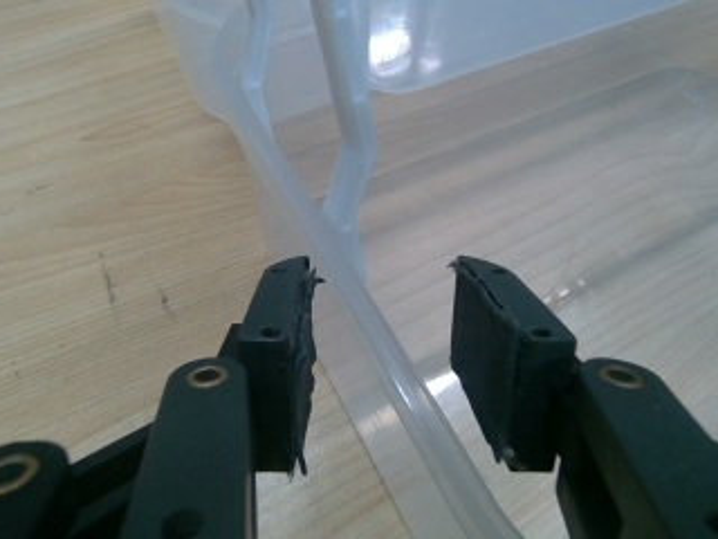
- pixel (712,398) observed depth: 20 cm.
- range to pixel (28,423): 18 cm.
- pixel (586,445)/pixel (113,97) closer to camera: Pixel (586,445).
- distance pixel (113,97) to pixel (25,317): 14 cm.
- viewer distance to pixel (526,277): 23 cm.
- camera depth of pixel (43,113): 27 cm.
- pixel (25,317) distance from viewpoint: 20 cm.
